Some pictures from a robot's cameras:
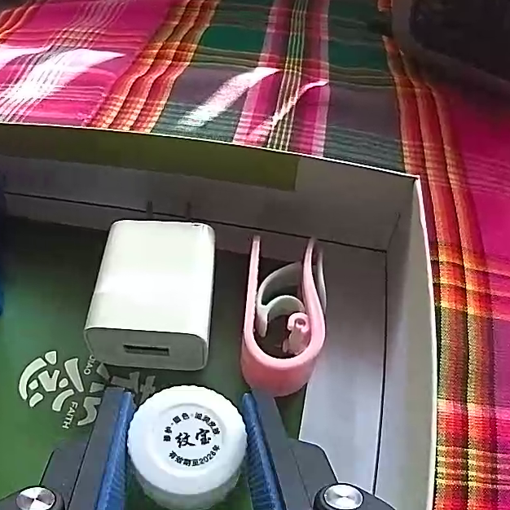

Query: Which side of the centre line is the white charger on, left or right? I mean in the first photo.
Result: left
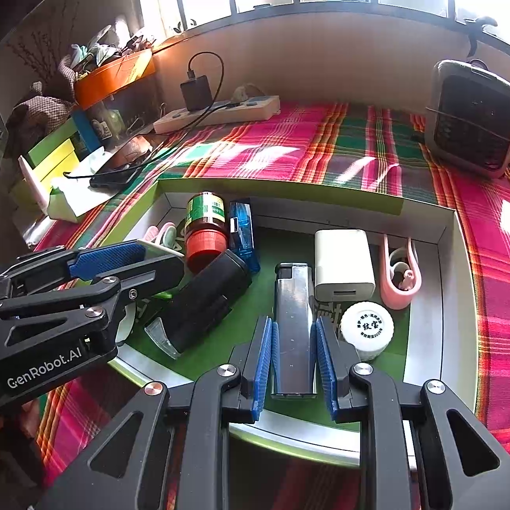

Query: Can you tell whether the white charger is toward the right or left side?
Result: right
